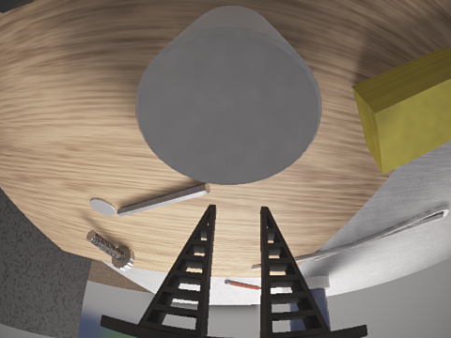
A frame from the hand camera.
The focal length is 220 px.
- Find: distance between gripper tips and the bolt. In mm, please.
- 160 millimeters
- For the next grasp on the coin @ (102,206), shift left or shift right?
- left
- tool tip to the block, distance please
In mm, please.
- 106 millimeters
